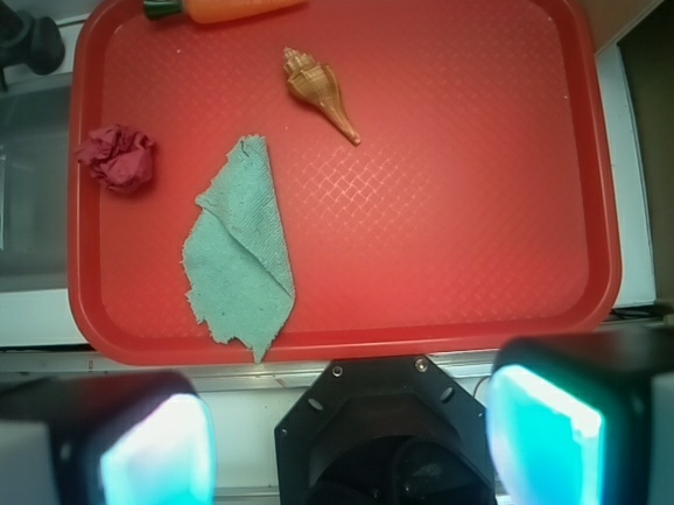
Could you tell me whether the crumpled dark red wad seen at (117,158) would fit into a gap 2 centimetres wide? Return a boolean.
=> false
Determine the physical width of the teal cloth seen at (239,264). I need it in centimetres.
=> roughly 7.8 centimetres
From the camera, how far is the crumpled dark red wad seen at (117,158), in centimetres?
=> roughly 25.6 centimetres
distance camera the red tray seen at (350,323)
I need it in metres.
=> roughly 0.283 metres
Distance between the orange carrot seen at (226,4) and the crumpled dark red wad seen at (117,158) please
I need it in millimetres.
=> roughly 141 millimetres
